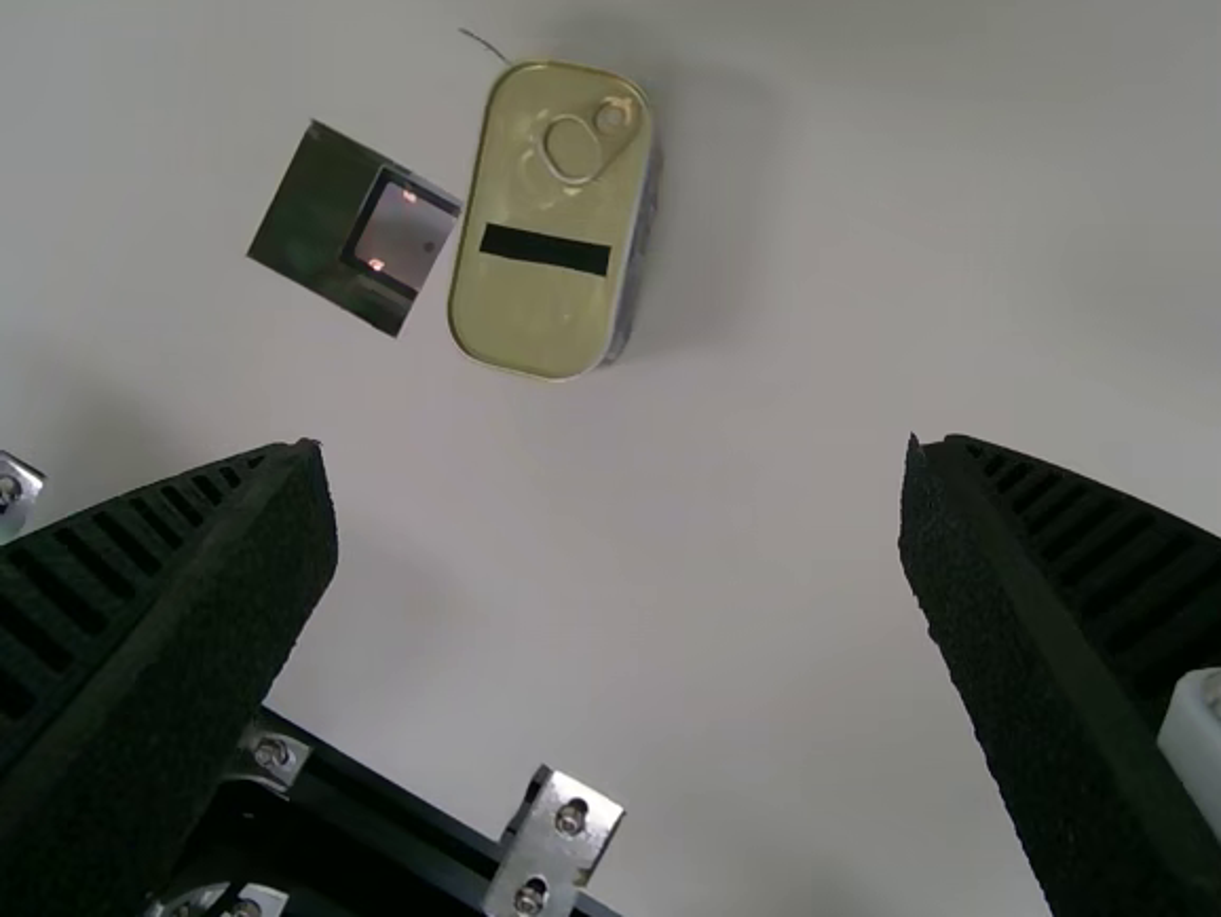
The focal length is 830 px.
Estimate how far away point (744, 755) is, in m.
0.321
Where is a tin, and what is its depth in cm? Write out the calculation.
Position in the image: (543, 244)
Endpoints: (527, 373), (589, 67)
Span in the image = sqrt((589 - 527)^2 + (373 - 67)^2) = 312 px
Actual span ≈ 10.2 cm
Depth = focal length * actual span / span in the image = 830 * 10.2 / 312 = 27.1 cm
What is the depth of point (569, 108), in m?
0.269
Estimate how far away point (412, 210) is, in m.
0.325
